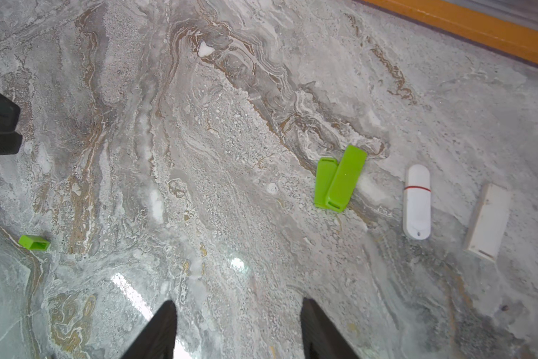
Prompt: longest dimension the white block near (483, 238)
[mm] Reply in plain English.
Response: Probably 55 millimeters.

